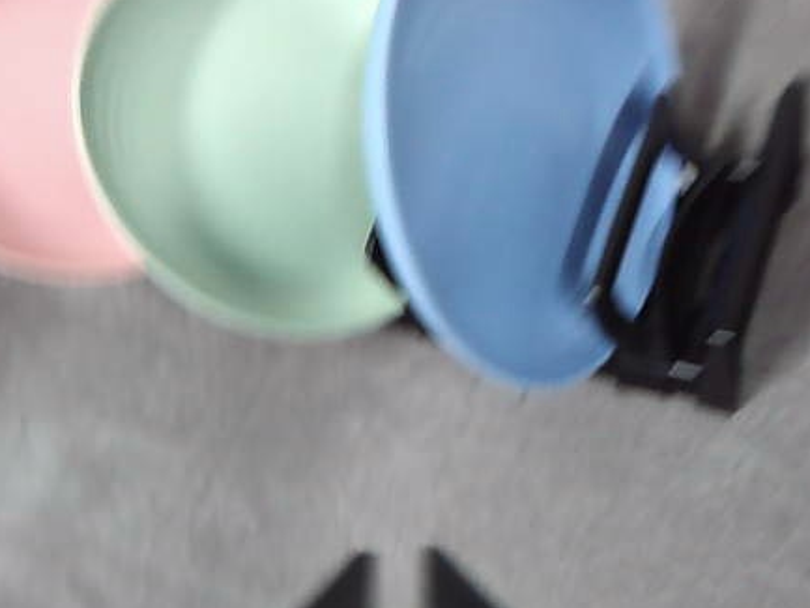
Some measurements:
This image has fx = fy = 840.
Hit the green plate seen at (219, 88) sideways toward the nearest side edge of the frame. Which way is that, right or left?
Left
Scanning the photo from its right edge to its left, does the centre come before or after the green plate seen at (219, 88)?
Before
